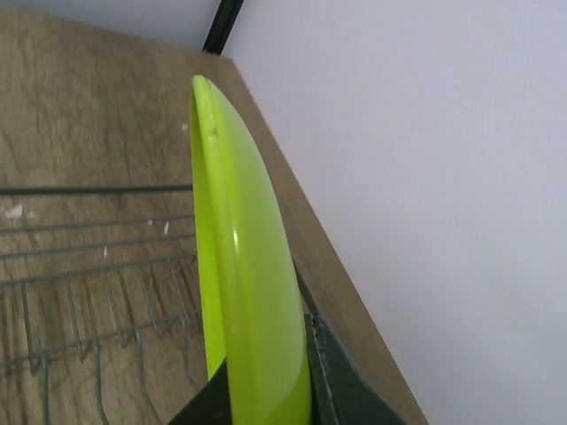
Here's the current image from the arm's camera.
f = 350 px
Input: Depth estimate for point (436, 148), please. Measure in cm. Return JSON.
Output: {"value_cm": 38.5}
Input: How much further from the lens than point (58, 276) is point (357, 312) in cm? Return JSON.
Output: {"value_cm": 15.7}
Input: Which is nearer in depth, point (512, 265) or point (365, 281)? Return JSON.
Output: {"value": "point (512, 265)"}
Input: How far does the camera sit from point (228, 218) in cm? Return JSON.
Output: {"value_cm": 6.5}
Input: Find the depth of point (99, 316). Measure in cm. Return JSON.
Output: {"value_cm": 30.6}
